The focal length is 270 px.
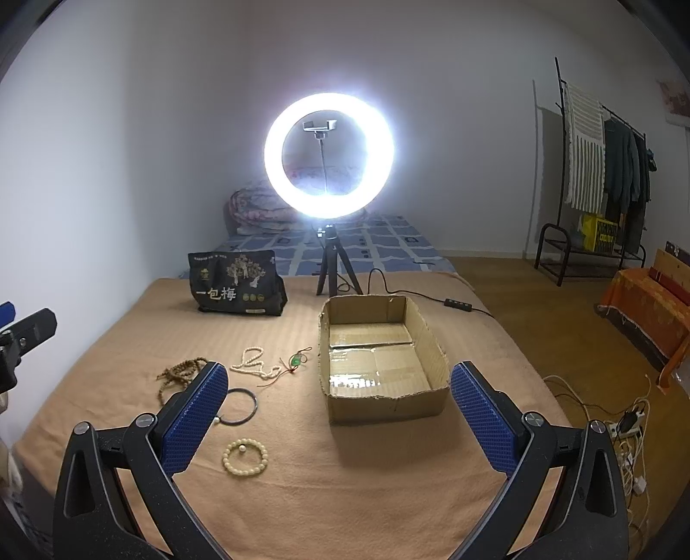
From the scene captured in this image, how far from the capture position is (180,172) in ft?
2.728

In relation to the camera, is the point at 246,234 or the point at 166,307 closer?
the point at 166,307

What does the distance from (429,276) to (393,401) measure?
0.535 meters

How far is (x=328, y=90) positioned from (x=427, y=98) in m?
0.655

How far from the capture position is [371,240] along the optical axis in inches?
45.18

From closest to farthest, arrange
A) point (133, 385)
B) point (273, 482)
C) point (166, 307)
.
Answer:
point (273, 482) → point (133, 385) → point (166, 307)

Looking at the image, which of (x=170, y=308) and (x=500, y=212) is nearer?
(x=170, y=308)

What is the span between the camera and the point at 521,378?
36.4 centimetres

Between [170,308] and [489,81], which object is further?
[489,81]

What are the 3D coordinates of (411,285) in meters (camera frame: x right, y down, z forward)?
(0.194, -0.002, 0.704)

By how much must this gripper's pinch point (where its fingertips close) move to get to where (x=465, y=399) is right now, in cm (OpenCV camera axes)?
(4.9, 0.9, -3.9)

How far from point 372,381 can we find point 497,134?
6.446 feet

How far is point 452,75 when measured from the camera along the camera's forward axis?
1.272 m

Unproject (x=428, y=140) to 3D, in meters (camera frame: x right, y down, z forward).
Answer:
(0.596, -0.975, 1.513)

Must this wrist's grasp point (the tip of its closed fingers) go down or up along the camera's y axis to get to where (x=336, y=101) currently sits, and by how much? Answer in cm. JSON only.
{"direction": "up", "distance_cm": 38.5}

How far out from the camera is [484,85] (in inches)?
50.20

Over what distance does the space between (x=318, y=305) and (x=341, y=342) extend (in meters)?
0.162

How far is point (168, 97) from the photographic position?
2.068 ft

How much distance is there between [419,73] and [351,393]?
6.228 feet

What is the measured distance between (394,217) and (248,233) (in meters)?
0.898

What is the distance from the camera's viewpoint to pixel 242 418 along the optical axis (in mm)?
324

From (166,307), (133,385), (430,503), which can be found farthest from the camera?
(166,307)

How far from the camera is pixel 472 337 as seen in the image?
1.578ft

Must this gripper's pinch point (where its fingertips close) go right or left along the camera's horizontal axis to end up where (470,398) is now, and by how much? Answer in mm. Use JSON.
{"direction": "right", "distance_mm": 49}

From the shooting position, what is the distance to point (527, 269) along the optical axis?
1648 millimetres

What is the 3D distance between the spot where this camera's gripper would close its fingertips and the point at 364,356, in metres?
0.326

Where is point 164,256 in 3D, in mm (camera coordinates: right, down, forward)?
(-618, -106, 782)
